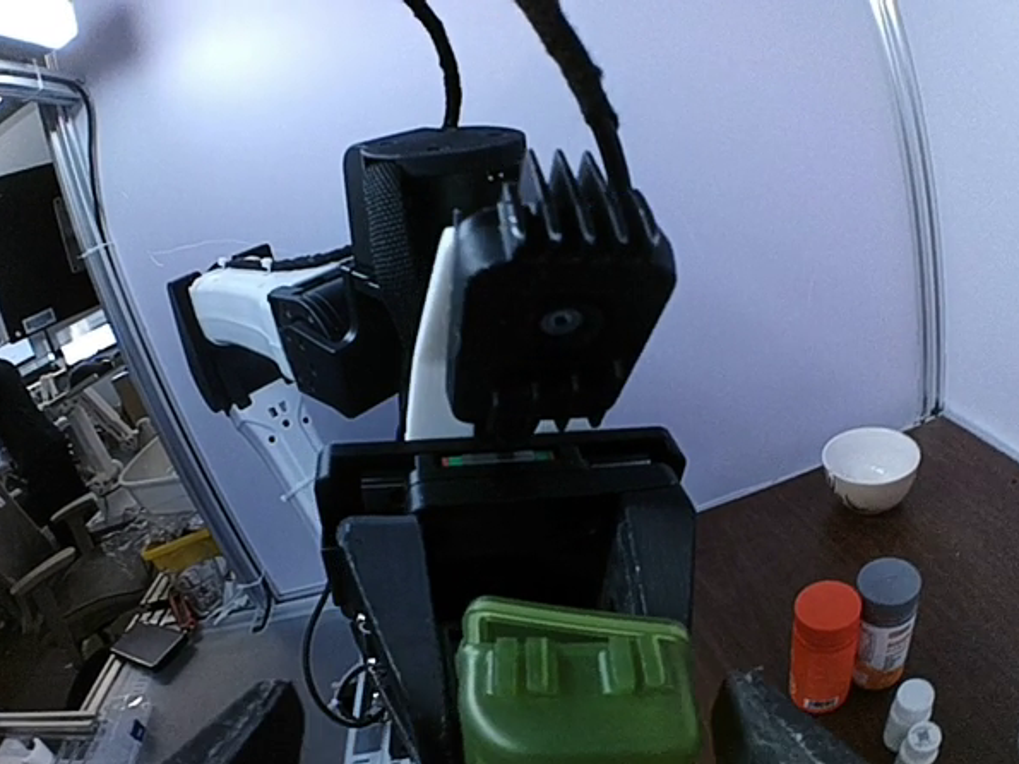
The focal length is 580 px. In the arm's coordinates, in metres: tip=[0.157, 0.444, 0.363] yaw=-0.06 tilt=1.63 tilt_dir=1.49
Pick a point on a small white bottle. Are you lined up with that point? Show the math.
Small white bottle: pixel (913, 701)
Going straight down, the gripper lands at: (507, 718)
Offset right in the image ≈ 0.216 m
Offset up in the image ≈ 0.142 m
Image right, in the arm's axes = (cos(yaw), sin(yaw)) = (cos(-0.06), sin(-0.06)) = (0.998, -0.060)
Image up, in the arm's axes = (-sin(yaw), cos(yaw)) = (0.060, 0.998)
Move = offset right × image right + offset up × image up = 0.216 × (0.998, -0.060) + 0.142 × (0.060, 0.998) = (0.224, 0.129) m
New position = tip + move = (0.157, 0.444) + (0.224, 0.129) = (0.381, 0.573) m
Distance to move = √(0.224² + 0.129²) = 0.258 m
Lined up (within 0.02 m)? 0.258 ≥ 0.02, so no
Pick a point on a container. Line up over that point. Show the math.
Container: pixel (826, 607)
Going straight down, the gripper lands at: (507, 718)
Offset right in the image ≈ 0.173 m
Offset up in the image ≈ 0.217 m
Image right, in the arm's axes = (cos(yaw), sin(yaw)) = (cos(-0.06), sin(-0.06)) = (0.998, -0.060)
Image up, in the arm's axes = (-sin(yaw), cos(yaw)) = (0.060, 0.998)
Move = offset right × image right + offset up × image up = 0.173 × (0.998, -0.060) + 0.217 × (0.060, 0.998) = (0.186, 0.206) m
New position = tip + move = (0.157, 0.444) + (0.186, 0.206) = (0.343, 0.650) m
Distance to move = √(0.186² + 0.206²) = 0.278 m
Already lined up (within 0.02 m)? 0.278 ≥ 0.02, so no
